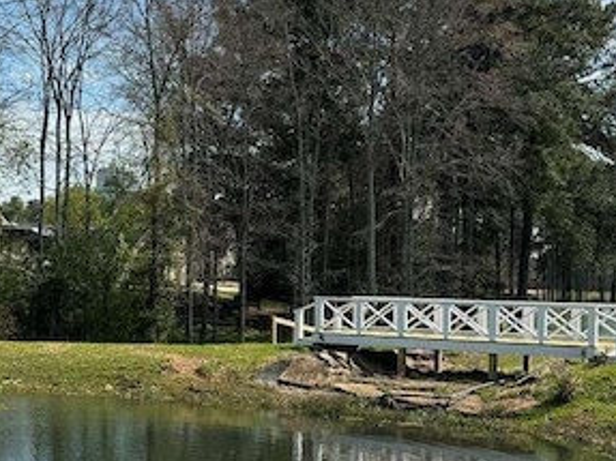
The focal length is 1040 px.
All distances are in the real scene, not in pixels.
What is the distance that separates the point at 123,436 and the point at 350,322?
33.3 feet

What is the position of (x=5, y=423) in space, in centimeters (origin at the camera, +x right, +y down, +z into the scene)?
(-552, 353, 1857)

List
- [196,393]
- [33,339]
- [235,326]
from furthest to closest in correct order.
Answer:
[235,326]
[33,339]
[196,393]

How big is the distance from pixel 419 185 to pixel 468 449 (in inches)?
614

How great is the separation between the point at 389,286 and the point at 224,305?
720cm

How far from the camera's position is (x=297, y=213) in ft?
125

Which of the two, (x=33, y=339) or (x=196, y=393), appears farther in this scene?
(x=33, y=339)

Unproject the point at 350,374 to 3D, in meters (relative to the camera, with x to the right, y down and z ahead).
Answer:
(1.01, 3.42, 24.61)

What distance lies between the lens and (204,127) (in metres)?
34.5

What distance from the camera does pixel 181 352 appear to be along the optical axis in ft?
84.6

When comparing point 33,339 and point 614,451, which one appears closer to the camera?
point 614,451

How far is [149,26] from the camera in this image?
1318 inches

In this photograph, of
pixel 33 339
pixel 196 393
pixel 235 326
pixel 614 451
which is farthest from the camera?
pixel 235 326

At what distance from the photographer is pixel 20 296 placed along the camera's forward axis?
104ft

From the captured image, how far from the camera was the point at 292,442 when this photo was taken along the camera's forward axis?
707 inches

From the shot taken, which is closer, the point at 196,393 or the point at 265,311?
the point at 196,393

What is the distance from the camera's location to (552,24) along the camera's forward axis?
35764 millimetres

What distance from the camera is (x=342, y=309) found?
27.2 metres

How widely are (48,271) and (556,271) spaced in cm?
3166

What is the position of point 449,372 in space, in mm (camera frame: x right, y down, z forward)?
(3493, 3513, 25772)

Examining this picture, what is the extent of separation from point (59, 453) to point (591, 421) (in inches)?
391

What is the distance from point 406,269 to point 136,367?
1057cm

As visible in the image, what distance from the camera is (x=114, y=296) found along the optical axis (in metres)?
31.5
